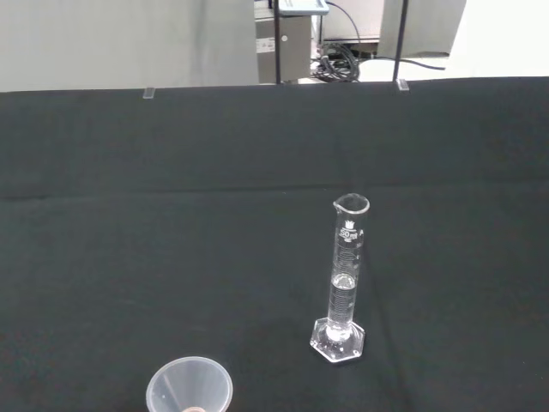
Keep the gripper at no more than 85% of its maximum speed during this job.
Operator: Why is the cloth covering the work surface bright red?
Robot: It isn't red; it's black.
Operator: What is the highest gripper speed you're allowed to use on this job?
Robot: I may use up to 85% of the gripper's maximum speed.
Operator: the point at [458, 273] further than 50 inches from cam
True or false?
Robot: False
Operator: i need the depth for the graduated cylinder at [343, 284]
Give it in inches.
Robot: 20.2 inches
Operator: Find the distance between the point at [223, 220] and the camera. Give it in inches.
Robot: 29.0 inches
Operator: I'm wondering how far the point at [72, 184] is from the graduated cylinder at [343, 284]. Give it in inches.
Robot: 19.0 inches
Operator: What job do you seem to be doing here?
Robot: It looks like a liquid measuring or pouring task, though the photo alone doesn't confirm it.
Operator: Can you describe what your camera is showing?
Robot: A clear graduated cylinder holding some clear liquid stands on a black cloth, with a translucent round cup-like container at the bottom edge and cables and equipment in the background.
